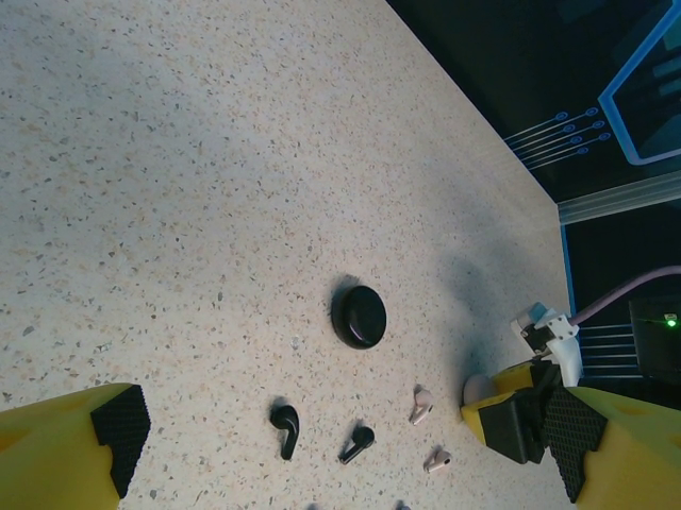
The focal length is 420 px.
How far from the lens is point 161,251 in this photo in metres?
0.228

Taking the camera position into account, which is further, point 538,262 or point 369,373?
point 538,262

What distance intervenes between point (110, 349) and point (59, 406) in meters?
0.136

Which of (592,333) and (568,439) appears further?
(592,333)

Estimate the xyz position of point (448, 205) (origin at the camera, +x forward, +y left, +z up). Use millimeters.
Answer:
(492, -128, 58)

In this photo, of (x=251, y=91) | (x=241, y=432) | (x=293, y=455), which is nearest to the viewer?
(x=241, y=432)

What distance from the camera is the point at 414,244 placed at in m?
0.420

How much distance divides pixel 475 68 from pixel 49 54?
21.62 inches

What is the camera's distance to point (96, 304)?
0.199 metres

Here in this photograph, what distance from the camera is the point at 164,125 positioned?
245 millimetres

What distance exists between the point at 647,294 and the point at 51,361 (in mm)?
898

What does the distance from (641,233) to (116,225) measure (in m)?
0.907

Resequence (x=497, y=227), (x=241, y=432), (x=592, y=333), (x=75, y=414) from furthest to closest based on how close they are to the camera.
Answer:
1. (x=592, y=333)
2. (x=497, y=227)
3. (x=241, y=432)
4. (x=75, y=414)

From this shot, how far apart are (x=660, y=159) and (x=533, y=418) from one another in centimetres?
63.9

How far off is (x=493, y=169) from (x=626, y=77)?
22.1 cm

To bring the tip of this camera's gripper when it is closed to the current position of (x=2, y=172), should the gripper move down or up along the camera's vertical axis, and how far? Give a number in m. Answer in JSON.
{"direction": "up", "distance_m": 0.071}

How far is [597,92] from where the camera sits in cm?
61.7

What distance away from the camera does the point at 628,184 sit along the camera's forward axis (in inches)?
31.83

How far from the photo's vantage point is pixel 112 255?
0.209 metres

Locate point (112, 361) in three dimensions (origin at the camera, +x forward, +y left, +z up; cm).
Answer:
(19.9, 11.0, -5.2)

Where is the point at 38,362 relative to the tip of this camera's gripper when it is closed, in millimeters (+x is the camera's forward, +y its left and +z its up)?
(85, 132, -13)

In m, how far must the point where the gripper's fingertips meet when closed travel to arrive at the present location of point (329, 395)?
0.212

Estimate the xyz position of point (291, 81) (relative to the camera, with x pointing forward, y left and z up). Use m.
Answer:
(0.335, 0.040, 0.141)

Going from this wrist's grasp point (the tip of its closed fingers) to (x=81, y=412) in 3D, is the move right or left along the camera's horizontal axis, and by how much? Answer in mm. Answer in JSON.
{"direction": "left", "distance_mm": 49}

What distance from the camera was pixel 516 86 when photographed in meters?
0.623

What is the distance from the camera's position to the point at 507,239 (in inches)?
24.02
